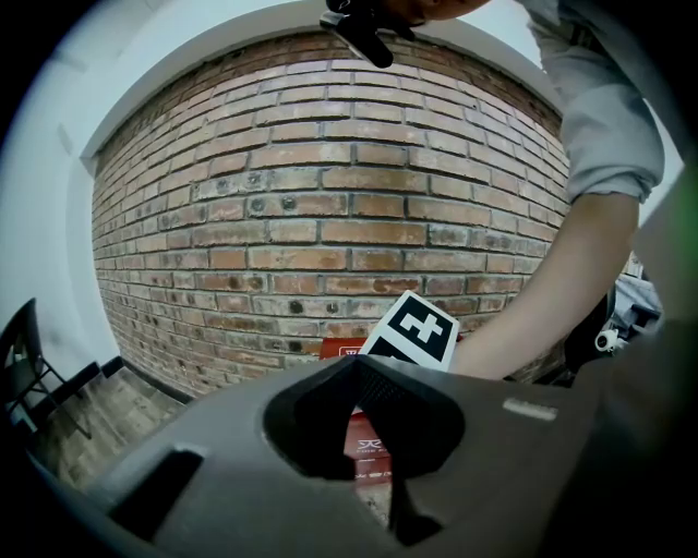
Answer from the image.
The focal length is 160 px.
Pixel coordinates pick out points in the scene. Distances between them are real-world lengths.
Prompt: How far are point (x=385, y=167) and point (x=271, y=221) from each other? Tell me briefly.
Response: roughly 28.3 centimetres

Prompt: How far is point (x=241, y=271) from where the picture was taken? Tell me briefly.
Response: About 36.4 centimetres.

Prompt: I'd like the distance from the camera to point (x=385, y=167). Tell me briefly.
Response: Its depth is about 31.8 centimetres.

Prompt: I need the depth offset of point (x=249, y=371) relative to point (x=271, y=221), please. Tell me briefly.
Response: Roughly 9.4 centimetres farther from the camera.

